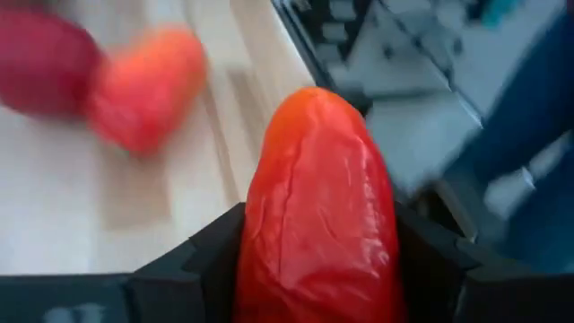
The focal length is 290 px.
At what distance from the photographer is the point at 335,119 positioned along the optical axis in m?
0.090

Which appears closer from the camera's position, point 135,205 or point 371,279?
point 371,279

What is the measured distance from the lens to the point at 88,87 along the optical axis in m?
0.182

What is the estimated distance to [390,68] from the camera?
186.1 cm

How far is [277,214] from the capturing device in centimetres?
7.9

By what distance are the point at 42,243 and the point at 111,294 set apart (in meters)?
0.169

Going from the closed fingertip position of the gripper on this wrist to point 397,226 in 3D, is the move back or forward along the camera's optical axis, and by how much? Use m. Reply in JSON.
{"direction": "back", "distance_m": 0.024}

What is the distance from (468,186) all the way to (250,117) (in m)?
0.161

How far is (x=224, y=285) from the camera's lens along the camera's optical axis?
0.241 feet

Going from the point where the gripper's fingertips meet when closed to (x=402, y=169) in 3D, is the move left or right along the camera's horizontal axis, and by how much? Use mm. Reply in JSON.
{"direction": "right", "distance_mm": 531}

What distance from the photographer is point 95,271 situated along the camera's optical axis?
0.154m

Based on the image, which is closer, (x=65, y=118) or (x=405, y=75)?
(x=65, y=118)

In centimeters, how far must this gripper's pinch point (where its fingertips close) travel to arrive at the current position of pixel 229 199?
9.7

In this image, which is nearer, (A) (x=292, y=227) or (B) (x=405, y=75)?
(A) (x=292, y=227)

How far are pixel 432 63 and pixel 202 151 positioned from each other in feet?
7.159

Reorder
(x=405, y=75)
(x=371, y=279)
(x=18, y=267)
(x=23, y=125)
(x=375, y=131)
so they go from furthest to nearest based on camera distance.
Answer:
(x=405, y=75)
(x=375, y=131)
(x=23, y=125)
(x=18, y=267)
(x=371, y=279)

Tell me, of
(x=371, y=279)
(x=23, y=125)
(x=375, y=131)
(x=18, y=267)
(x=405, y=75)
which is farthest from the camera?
(x=405, y=75)

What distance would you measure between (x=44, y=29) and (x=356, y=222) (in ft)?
0.689

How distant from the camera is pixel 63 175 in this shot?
182 mm

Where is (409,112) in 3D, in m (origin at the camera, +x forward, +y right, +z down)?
(1.635, 0.681, -0.292)

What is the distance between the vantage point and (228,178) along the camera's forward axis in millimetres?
202

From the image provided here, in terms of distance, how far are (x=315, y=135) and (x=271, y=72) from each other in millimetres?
207

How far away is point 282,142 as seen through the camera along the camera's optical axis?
0.091 m

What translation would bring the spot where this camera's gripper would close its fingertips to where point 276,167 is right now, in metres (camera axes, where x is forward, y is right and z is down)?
(-0.023, -0.014, -0.018)

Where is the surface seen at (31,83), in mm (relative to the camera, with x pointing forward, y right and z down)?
(171, -153, -48)

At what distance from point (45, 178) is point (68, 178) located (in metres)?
0.013

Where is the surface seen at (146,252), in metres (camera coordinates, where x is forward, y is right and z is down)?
(0.164, -0.081, 0.050)
